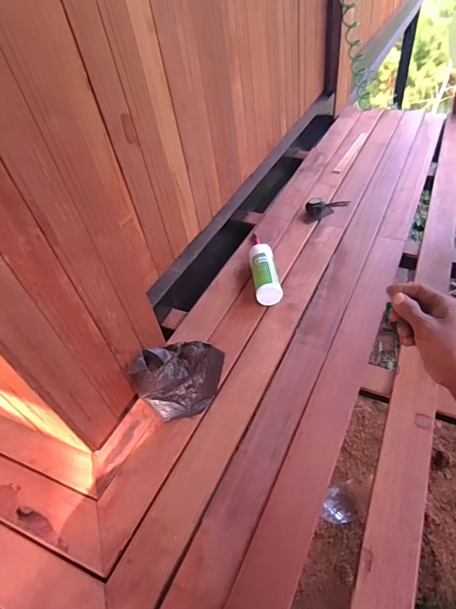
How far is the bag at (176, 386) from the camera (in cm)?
77.7
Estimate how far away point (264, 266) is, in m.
1.012
